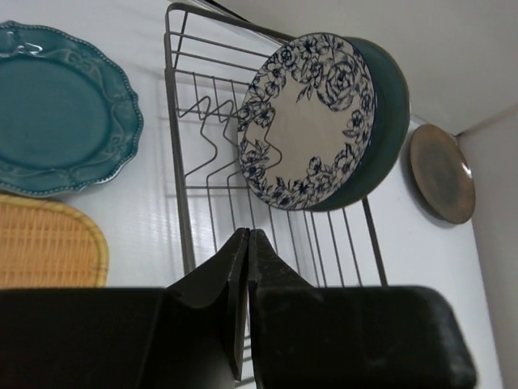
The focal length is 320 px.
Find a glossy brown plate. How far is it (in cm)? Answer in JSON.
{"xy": [441, 172], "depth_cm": 74.5}
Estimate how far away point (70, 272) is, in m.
0.312
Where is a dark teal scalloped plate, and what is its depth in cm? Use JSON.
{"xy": [57, 106], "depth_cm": 35.8}
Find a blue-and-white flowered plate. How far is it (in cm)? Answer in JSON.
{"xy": [307, 121], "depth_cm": 38.9}
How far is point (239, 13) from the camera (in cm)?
56.3
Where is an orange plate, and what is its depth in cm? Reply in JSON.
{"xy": [44, 244], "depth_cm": 30.9}
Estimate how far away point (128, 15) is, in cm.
44.5
